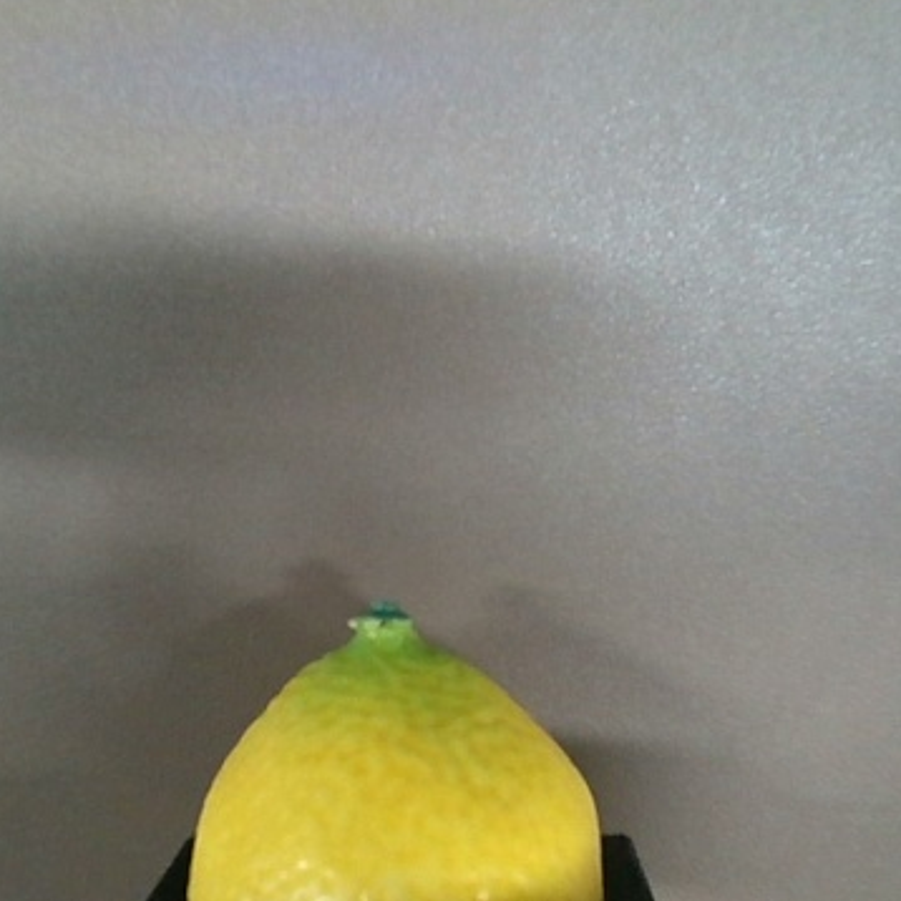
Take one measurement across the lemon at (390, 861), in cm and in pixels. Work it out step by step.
Actual span ~ 5.3 cm
Endpoints: (192, 861), (597, 861)
Span in pixels = 597 - 192 = 405 px
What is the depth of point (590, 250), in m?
0.151
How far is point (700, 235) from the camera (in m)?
0.151
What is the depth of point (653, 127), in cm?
14.7
